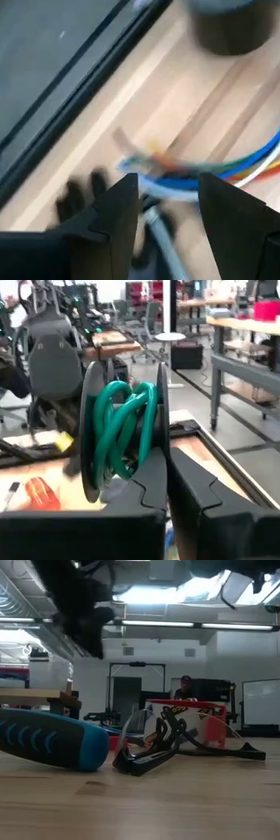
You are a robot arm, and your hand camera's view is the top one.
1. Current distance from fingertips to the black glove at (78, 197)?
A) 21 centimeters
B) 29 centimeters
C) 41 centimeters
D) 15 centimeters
A
